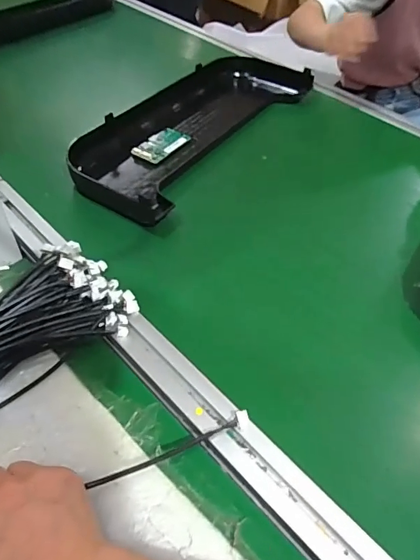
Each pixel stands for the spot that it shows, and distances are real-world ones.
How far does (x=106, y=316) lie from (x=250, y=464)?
0.198 metres

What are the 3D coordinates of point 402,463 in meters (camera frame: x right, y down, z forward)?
(0.189, 0.180, 0.414)

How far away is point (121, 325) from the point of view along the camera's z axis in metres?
0.435

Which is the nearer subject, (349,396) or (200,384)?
(200,384)

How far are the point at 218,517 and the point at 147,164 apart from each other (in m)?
0.495

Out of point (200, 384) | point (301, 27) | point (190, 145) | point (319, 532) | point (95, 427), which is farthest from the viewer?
point (301, 27)

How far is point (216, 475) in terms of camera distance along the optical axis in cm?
35.6

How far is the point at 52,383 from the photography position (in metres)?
0.397

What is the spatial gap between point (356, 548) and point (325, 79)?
4.145 ft

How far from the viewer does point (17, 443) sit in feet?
1.152

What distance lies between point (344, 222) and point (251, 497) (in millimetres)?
376

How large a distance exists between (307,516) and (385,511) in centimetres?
10.6

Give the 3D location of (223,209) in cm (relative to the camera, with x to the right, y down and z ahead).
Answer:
(1.9, -10.0, 59.3)

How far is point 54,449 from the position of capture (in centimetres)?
35.0

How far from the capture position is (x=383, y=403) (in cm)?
44.5

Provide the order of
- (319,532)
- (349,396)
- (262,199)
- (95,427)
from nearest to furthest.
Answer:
(319,532)
(95,427)
(349,396)
(262,199)

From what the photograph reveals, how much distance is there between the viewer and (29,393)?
1.278ft

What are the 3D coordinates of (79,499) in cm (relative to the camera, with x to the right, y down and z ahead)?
(-8.8, 14.8, 28.6)

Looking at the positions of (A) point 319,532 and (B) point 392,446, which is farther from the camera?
(B) point 392,446

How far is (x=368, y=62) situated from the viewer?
109.5cm

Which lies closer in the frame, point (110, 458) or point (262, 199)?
point (110, 458)

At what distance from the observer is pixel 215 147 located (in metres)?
0.702

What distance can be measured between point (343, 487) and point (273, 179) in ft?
1.404
